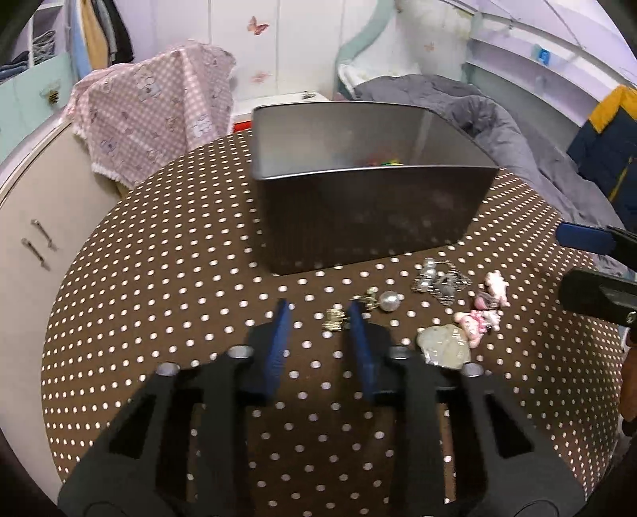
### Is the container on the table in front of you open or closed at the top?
It is open at the top.

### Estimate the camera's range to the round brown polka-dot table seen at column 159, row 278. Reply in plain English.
The round brown polka-dot table seen at column 159, row 278 lies at roughly 13.5 centimeters from the camera.

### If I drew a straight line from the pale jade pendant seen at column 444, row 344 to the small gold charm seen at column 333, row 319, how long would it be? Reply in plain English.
A string stretched from the pale jade pendant seen at column 444, row 344 to the small gold charm seen at column 333, row 319 would measure 6.1 centimeters.

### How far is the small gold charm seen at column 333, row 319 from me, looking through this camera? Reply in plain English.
The camera depth at the small gold charm seen at column 333, row 319 is 12.5 centimeters.

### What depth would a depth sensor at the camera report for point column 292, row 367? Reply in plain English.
The z-distance from the camera to point column 292, row 367 is 10.9 centimeters.

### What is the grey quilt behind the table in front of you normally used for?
Keeping warm in bed

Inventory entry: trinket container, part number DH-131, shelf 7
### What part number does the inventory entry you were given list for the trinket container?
DH-131

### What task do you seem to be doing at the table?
Sorting or picking up small trinkets

